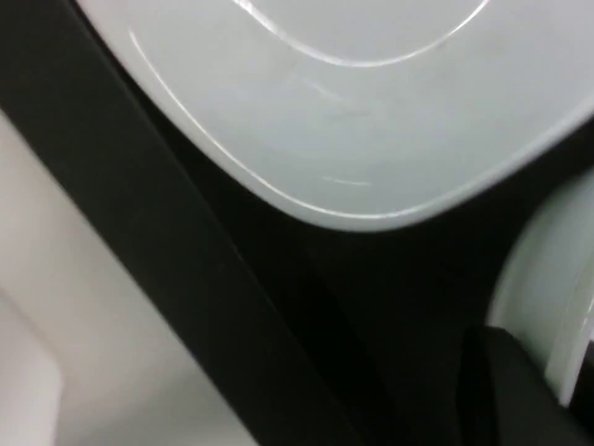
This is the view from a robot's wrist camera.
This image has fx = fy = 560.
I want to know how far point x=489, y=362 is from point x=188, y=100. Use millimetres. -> Around 85 mm
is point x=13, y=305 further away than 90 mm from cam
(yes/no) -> Yes
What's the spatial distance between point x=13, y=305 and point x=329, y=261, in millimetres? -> Around 87 mm
